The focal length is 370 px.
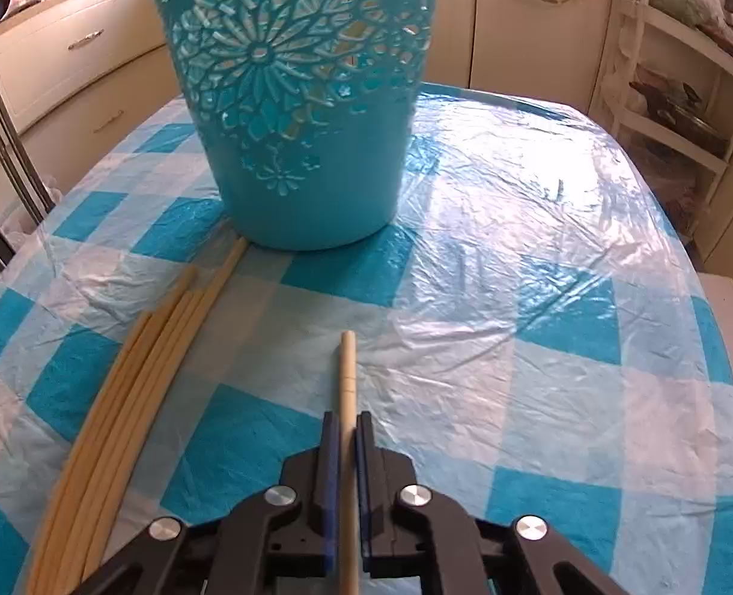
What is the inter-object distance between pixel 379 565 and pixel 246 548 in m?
0.028

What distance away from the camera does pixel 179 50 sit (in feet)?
0.349

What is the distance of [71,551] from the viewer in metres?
0.083

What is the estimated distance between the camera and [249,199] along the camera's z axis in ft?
0.523

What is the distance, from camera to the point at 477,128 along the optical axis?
0.902 ft

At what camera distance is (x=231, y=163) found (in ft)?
0.475

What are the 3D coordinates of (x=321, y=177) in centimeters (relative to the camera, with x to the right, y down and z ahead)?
(-1.8, -5.1, 14.8)

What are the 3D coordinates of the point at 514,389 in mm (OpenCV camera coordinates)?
(59, 35, 134)

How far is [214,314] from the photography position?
0.162 meters

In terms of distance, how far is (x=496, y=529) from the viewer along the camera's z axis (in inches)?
2.69

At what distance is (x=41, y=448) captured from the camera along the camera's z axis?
0.368 feet

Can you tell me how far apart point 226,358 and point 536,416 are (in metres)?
0.128

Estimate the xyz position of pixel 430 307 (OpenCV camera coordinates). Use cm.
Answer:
(2.8, 0.4, 16.1)

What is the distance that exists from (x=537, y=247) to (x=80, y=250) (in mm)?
291

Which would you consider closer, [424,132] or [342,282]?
[342,282]

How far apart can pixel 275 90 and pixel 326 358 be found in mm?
105

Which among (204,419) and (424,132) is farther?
(424,132)

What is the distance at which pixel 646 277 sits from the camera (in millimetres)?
167

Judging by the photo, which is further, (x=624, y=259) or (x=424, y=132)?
(x=424, y=132)

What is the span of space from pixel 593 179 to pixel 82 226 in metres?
0.388

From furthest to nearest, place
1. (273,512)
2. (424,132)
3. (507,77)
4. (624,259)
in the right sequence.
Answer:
1. (507,77)
2. (424,132)
3. (624,259)
4. (273,512)

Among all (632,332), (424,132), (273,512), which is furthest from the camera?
(424,132)

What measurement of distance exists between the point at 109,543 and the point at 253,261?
5.87 inches
